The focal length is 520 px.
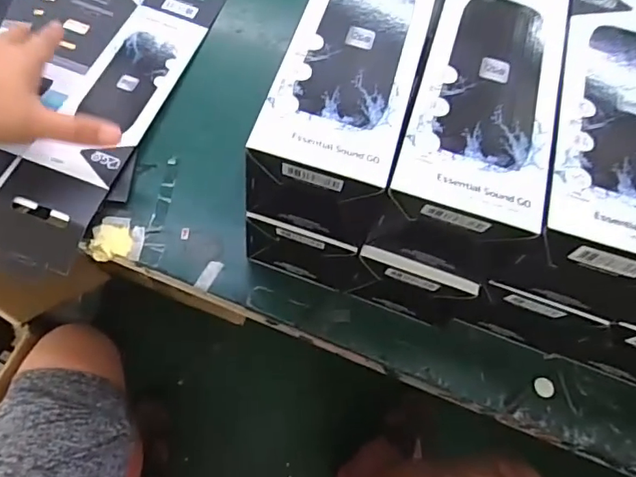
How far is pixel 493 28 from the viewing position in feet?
1.024

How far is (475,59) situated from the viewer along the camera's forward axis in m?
0.301

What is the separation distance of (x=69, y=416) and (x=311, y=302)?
12.88 inches

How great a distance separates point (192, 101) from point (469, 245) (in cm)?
27.6

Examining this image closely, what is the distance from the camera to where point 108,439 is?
0.555 metres

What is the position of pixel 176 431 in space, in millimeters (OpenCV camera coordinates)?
(-275, 371, 1008)

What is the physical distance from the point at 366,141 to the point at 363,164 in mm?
15

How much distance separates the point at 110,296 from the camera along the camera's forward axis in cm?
99.1

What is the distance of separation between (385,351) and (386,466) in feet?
2.072

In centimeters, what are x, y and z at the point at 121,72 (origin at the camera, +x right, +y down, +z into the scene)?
(-17.6, -14.9, 44.2)

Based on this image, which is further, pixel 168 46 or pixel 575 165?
pixel 168 46

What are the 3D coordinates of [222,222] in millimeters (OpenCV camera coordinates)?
(-75, -13, 403)

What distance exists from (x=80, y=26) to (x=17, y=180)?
6.84 inches

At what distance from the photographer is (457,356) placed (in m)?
0.378

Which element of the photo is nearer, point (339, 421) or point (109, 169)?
point (109, 169)

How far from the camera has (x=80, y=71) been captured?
43.1 cm

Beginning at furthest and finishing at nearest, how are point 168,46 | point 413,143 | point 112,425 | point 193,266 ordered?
1. point 112,425
2. point 168,46
3. point 193,266
4. point 413,143

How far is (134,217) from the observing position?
39.5cm

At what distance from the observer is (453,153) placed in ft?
0.894

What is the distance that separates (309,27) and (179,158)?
0.572 ft

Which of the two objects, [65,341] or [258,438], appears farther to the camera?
[258,438]

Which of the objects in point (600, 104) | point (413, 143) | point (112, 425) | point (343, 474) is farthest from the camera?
point (343, 474)

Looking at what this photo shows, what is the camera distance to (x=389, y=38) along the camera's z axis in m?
0.304
